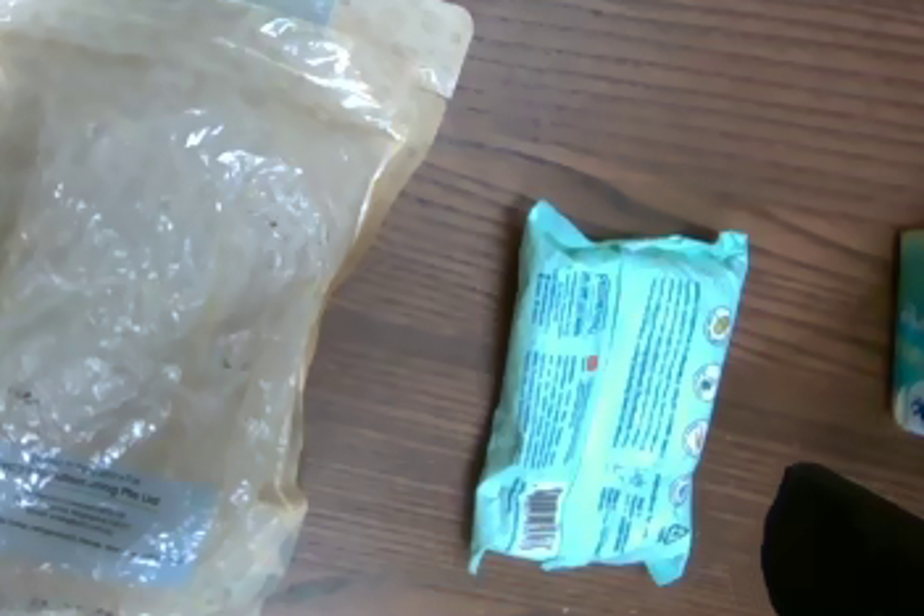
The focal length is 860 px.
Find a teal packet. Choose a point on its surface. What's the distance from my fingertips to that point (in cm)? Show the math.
Where the fingertips would meet: at (343, 502), depth ≈ 9.5 cm
Teal packet: at (627, 301), depth ≈ 27.5 cm
Forward = object depth − fingertip depth = 27.5 − 9.5 = 18.0 cm
Right of the fingertips ≈ 9.0 cm
Down from the fingertips ≈ -0.1 cm
Total distance = √(forward² + right² + down²) = √(18.0² + 9.0² + (-0.1)²) = 20.1 cm
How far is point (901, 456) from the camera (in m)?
0.324
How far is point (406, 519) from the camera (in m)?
0.301
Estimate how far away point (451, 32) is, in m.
0.261
